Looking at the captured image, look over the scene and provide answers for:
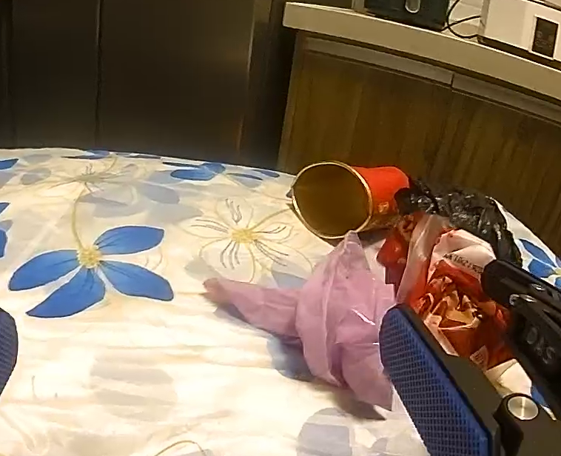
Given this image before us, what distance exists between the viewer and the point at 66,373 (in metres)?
0.187

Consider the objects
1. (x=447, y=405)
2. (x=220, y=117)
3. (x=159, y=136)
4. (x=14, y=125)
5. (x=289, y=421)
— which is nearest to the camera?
(x=447, y=405)

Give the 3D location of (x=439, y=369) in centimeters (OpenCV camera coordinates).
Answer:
(3.5, 3.1, 9.3)

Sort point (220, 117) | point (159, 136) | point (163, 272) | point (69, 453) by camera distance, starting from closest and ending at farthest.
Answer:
point (69, 453), point (163, 272), point (220, 117), point (159, 136)

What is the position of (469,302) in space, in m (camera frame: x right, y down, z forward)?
(0.100, 0.039, 0.223)

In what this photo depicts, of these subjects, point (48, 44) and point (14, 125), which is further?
point (14, 125)

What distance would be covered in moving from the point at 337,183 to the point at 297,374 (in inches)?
6.91

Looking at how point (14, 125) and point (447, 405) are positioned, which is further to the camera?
point (14, 125)

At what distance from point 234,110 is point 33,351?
68.8cm

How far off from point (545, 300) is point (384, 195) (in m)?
0.191

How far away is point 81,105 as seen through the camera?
95.1 centimetres

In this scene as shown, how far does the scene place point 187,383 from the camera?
0.203 metres

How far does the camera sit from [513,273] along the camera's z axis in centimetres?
20.6

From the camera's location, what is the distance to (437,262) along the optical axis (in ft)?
0.768

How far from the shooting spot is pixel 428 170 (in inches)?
33.90

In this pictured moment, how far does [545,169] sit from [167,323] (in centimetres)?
79.5

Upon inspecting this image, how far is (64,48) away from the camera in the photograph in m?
0.902

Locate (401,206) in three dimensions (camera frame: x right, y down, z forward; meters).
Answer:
(0.087, -0.014, 0.321)

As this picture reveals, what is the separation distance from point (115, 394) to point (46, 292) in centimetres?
8.2

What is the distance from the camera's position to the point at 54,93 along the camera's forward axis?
97.1 cm

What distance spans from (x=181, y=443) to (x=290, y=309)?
9.9 centimetres

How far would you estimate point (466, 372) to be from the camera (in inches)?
3.54

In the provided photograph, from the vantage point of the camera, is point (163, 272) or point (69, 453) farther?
point (163, 272)
